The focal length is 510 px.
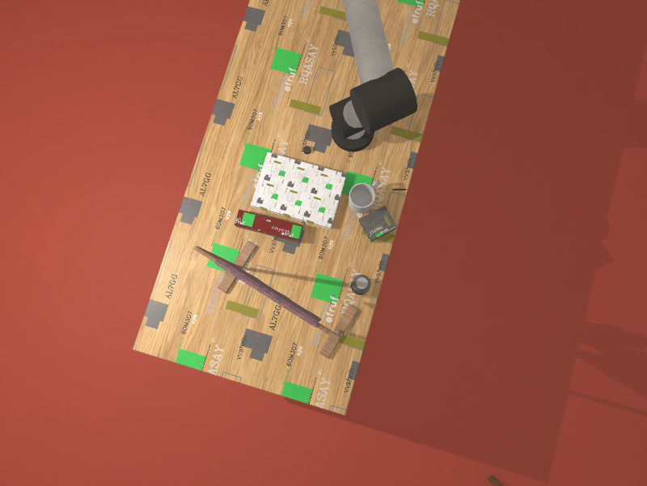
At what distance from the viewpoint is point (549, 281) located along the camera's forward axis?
2115 mm

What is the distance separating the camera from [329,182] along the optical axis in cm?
146.8

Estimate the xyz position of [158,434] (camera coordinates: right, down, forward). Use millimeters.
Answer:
(-680, 786, 2078)

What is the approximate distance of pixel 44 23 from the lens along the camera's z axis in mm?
2352

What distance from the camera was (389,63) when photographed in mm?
1044

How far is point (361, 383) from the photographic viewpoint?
2.081 metres

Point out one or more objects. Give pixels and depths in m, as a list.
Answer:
- box [378,223]: 1.440 m
- mug [362,197]: 1.479 m
- book [298,190]: 1.467 m

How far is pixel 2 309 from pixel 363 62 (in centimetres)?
195.7

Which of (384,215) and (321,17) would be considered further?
(321,17)

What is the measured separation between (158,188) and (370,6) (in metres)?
1.427

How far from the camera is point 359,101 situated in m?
1.006

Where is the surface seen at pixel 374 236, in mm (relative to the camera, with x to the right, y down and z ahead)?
(146, -17, 1435)

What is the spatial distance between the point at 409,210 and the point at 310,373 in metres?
0.998

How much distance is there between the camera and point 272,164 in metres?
1.480

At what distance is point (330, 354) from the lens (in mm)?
1412

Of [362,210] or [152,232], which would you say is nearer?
[362,210]

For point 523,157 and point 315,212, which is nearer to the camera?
point 315,212

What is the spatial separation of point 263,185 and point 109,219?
1062 millimetres
